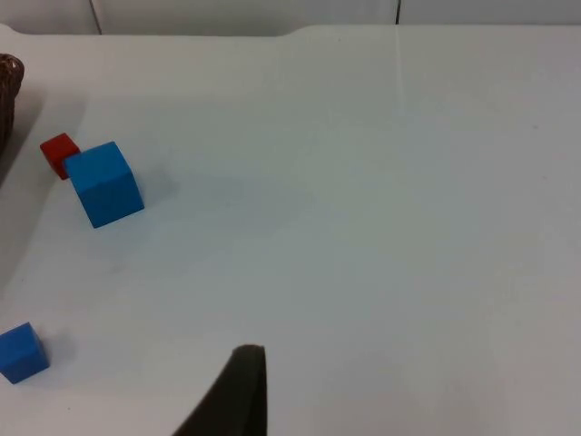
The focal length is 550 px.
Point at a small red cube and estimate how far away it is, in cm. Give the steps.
Position in the image: (57, 149)
Endpoints: (49, 164), (76, 146)
Size in pixels = sqrt((76 - 49)^2 + (164 - 146)^2) = 32 px
Real size ≈ 3.1 cm
Depth = focal length * real size / size in pixels = 550 * 3.1 / 32 = 53.3 cm
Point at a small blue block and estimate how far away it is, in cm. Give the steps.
Position in the image: (100, 173)
Endpoints: (88, 150), (121, 217)
Size in pixels = sqrt((121 - 88)^2 + (217 - 150)^2) = 75 px
Real size ≈ 6.7 cm
Depth = focal length * real size / size in pixels = 550 * 6.7 / 75 = 49.1 cm
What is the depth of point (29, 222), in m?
0.520
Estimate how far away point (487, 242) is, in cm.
48.9
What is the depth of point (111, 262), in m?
0.487
